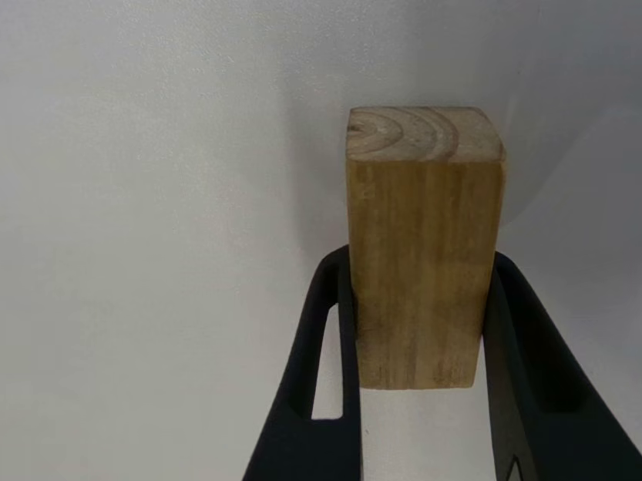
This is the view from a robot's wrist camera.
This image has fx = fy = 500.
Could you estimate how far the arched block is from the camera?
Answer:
95mm.
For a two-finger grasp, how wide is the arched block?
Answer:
28mm.
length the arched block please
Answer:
63mm.
